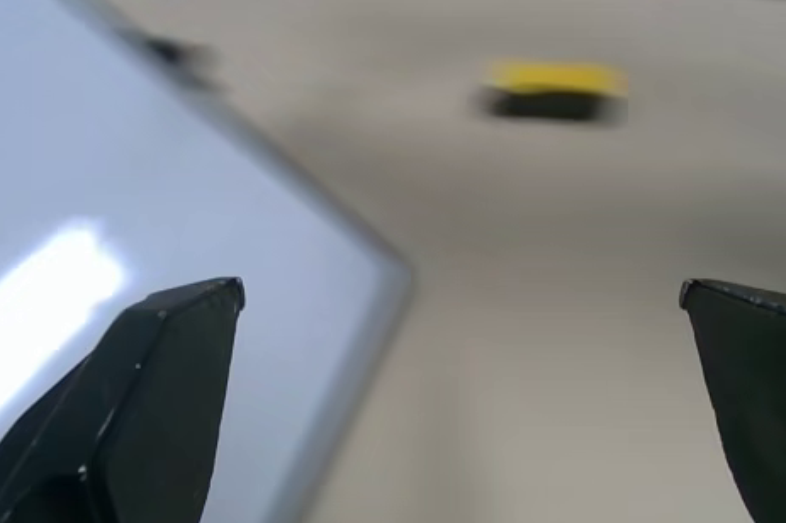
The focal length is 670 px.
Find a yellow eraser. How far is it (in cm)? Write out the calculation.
Pixel: (515, 75)
Endpoints: (494, 77), (625, 80)
Size in pixels = √((625 − 494)² + (80 − 77)²) = 131 px
Actual size ≈ 7.5 cm
Depth = focal length × actual size ÷ size in pixels = 670 × 7.5 ÷ 131 = 38.4 cm
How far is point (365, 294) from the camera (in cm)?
24.5
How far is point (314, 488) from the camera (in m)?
0.192
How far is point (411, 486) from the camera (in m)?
0.195
